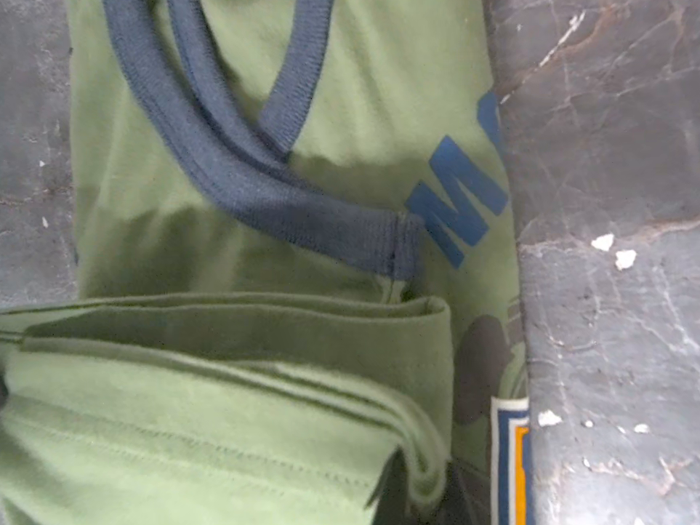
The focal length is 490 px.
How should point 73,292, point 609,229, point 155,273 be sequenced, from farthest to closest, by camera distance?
point 73,292, point 155,273, point 609,229

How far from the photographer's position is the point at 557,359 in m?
0.14

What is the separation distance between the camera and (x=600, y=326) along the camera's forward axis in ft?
0.44

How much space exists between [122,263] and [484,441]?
142 mm

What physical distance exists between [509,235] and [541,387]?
0.149 ft

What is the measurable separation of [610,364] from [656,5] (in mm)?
95

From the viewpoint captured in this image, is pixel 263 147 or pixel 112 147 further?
pixel 112 147

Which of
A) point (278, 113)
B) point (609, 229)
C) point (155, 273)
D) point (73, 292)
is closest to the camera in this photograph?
point (609, 229)

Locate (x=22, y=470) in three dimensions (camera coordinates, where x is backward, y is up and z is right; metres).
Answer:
(-0.170, -0.055, -0.092)

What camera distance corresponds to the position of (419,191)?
0.14 metres

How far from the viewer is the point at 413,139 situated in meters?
0.14

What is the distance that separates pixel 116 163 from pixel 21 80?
74mm

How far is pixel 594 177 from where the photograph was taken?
0.13m

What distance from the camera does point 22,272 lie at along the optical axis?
247 millimetres

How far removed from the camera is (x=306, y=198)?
0.16 meters

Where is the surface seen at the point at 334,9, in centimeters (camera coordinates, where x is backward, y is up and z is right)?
(-14.6, 7.3, -0.4)

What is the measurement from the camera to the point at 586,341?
13.6 cm

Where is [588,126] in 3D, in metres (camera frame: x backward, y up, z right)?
(-0.126, 0.036, 0.068)

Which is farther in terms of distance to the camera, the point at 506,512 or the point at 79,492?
the point at 79,492

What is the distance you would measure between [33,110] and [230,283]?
0.419 ft

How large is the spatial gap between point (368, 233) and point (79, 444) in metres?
0.10

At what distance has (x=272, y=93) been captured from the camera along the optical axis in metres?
0.16

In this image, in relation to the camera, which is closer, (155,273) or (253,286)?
(253,286)
